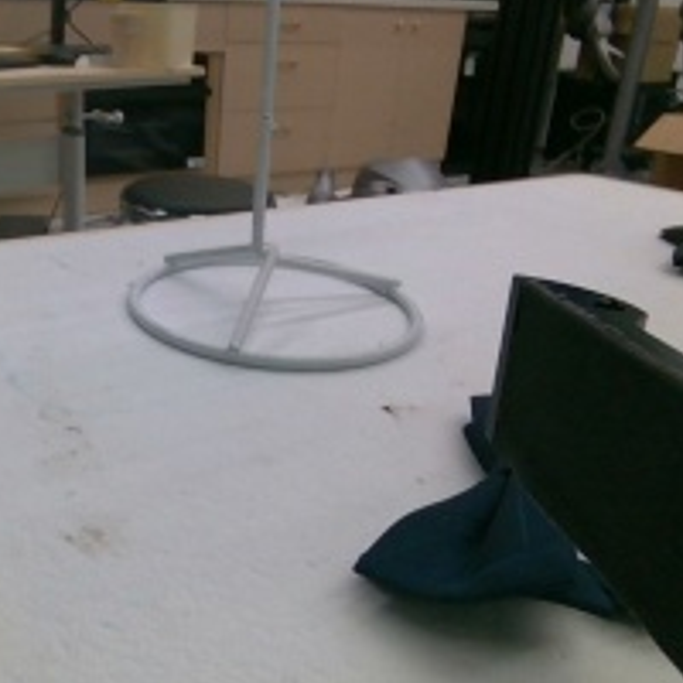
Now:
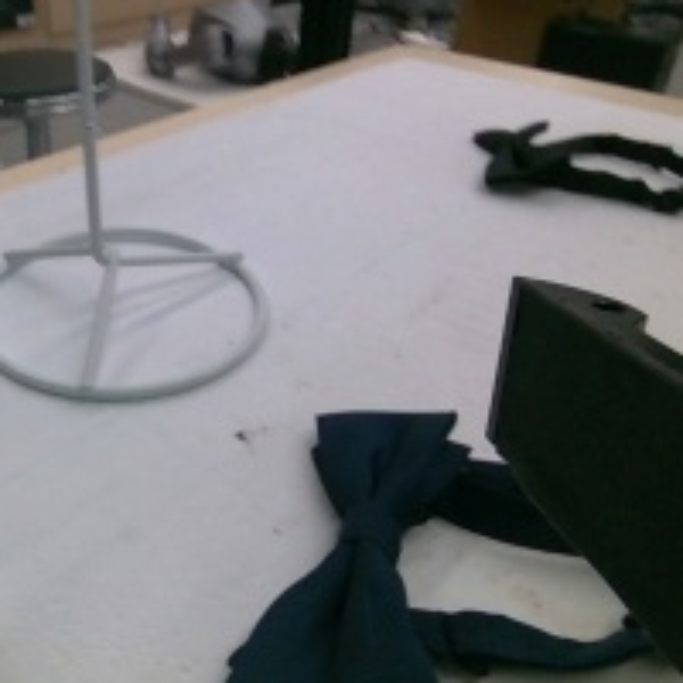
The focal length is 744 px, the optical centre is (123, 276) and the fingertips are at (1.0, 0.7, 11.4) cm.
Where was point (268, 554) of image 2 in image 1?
[408, 495]
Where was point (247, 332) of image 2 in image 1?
[399, 338]
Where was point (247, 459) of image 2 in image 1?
[392, 425]
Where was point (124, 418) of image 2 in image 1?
[269, 380]
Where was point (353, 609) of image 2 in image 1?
[503, 517]
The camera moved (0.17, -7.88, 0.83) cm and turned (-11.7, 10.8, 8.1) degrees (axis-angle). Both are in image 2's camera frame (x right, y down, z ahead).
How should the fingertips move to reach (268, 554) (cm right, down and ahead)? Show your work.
In image 1: (408, 495)
Lens distortion: small
Without the rotation = (408, 495) rotated by (11.7, -10.8, -8.1) degrees = (265, 301)
Shift in y = 301 - 554 = -253 px
Pixels from centre = 301 - 276 = 25 px
Depth = (focal length * move down - pixels from centre * move ahead) / shift = (744 * (-7.88) - 25 * 0.83) / (-253) = (-5862.72 - 20.75) / (-253) = -5883.47 / (-253) = 23.3 cm
Right of the camera = (x - centre x) * depth / focal length = (268 - 123) * 23.3 / 744 = 4.5 cm
Down from the camera = (y - centre y) * depth / focal length = (554 - 276) * 23.3 / 744 = 8.7 cm
From the fingertips = (right, down, depth) - fingertips = (4.5, 8.7, 23.3) - (1.0, 0.7, 11.4) = (3.5, 8.0, 11.9) cm
Between the fingers? no
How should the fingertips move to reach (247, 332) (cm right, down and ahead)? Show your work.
In image 1: (399, 338)
Lens distortion: small
Without the rotation = (399, 338) rotated by (11.7, -10.8, -8.1) degrees = (245, 158)
Shift in y = 158 - 332 = -174 px
Pixels from centre = 158 - 276 = -118 px
Depth = (focal length * move down - pixels from centre * move ahead) / shift = (744 * (-7.88) - (-118) * 0.83) / (-174) = (-5862.72 - (-97.94)) / (-174) = -5764.78 / (-174) = 33.1 cm
Right of the camera = (x - centre x) * depth / focal length = (247 - 123) * 33.1 / 744 = 5.5 cm
Down from the camera = (y - centre y) * depth / focal length = (332 - 276) * 33.1 / 744 = 2.5 cm
From the fingertips = (right, down, depth) - fingertips = (5.5, 2.5, 33.1) - (1.0, 0.7, 11.4) = (4.5, 1.8, 21.7) cm
Between the fingers? no
